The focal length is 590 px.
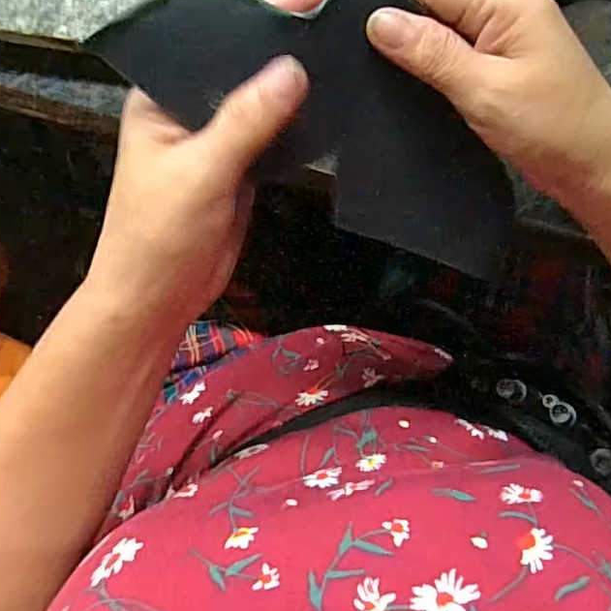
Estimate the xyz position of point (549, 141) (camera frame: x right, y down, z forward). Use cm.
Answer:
(9.4, -6.3, 21.5)

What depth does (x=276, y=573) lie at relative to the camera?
0.762ft

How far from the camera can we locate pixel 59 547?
280 mm

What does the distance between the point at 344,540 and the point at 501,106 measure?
6.99 inches

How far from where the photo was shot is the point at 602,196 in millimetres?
231

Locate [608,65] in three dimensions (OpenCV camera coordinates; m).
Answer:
(0.183, -0.145, 0.330)

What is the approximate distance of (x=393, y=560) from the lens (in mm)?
234

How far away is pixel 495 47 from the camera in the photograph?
21.4cm

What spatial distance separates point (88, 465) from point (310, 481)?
0.098 m

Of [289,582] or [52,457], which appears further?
[52,457]

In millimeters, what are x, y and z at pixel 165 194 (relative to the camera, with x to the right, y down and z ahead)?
(-51, -42, 219)

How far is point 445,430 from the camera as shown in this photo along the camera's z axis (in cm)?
33.6

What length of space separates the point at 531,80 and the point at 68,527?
0.878 ft

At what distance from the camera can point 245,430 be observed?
380 mm

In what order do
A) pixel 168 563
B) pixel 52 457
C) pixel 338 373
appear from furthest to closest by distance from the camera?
pixel 338 373 > pixel 52 457 > pixel 168 563

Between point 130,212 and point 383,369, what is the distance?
0.227 meters

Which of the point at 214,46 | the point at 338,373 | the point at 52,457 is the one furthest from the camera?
the point at 338,373

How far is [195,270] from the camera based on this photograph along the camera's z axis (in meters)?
0.240

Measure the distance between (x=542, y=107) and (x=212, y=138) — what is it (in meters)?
0.124

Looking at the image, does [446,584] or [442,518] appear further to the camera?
[442,518]

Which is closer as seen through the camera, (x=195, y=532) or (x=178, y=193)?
(x=178, y=193)

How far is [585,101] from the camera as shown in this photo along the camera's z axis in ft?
0.688

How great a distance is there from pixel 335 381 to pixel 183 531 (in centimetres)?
15.5
